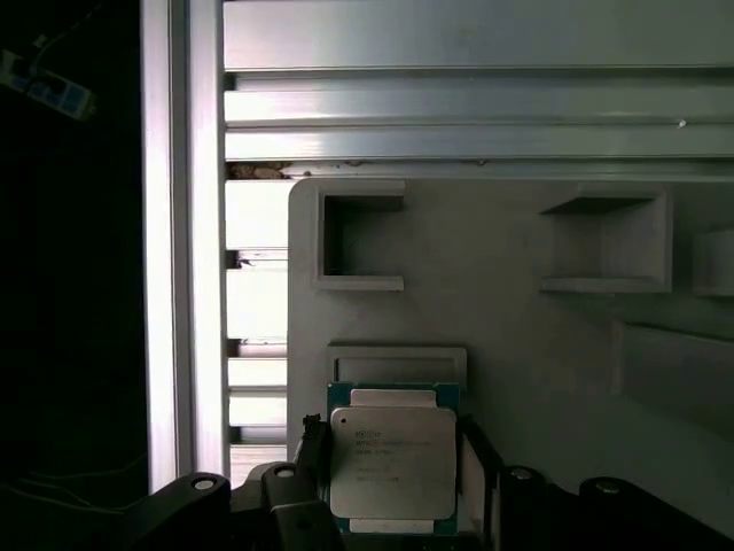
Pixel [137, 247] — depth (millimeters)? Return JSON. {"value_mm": 1028}
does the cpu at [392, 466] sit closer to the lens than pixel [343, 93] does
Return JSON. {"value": true}
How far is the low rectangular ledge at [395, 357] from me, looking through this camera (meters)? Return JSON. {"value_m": 0.186}
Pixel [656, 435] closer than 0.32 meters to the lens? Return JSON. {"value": true}
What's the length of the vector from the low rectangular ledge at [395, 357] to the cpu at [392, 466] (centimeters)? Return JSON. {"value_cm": 4.7}
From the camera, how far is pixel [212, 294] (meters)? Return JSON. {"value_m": 0.206}
